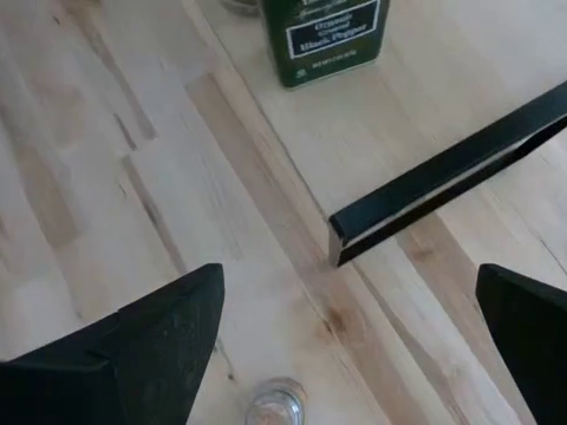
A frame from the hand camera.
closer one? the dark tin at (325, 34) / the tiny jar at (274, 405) dark tin
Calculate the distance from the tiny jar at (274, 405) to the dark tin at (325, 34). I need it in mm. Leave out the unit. 232
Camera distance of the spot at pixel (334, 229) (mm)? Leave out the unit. 157
